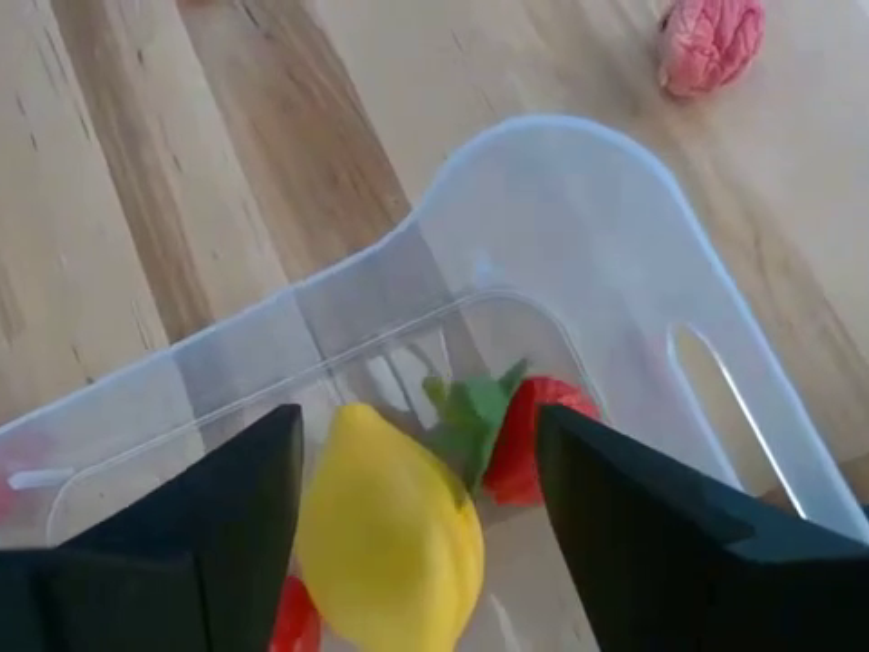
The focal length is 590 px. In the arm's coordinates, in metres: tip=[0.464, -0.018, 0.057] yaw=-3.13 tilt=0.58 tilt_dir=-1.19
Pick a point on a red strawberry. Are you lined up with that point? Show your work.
Red strawberry: at (511, 482)
Spot straight below the gripper: (455, 430)
Gap right in the image ≈ 0.014 m
Gap up in the image ≈ -0.012 m
Image right, in the arm's axes = (cos(yaw), sin(yaw)) = (cos(-3.13), sin(-3.13)) = (-1.000, -0.012)
Image up, in the arm's axes = (-sin(yaw), cos(yaw)) = (0.012, -1.000)
Move = gap right × image right + gap up × image up = 0.014 × (-1.000, -0.012) + (-0.012) × (0.012, -1.000) = (-0.014, 0.012) m
New position = tip + move = (0.464, -0.018) + (-0.014, 0.012) = (0.450, -0.006) m
Distance to move = √((-0.014)² + 0.012²) = 0.018 m
Lined up (within 0.02 m)? 0.018 < 0.02, so yes
